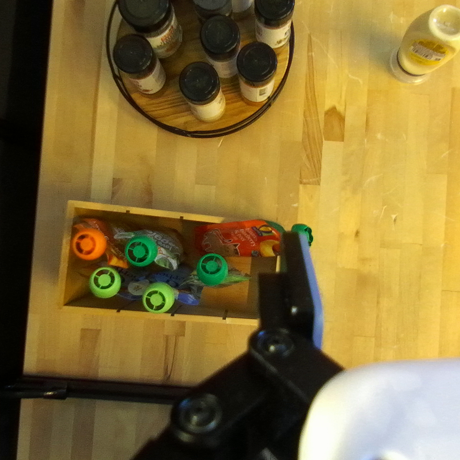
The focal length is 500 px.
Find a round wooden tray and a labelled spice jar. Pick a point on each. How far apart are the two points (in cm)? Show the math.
Round wooden tray: at (163, 107), depth ≈ 65.0 cm
Labelled spice jar: at (273, 4), depth ≈ 54.3 cm
Gap across the image ≈ 16.4 cm
Depth gap = 65.0 - 54.3 = 10.7 cm
Distance = √(gap across the image² + depth gap²) = √(16.4² + 10.7²) = 19.6 cm
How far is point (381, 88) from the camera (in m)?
0.67
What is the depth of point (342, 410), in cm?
7.4
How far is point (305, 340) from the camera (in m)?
0.10
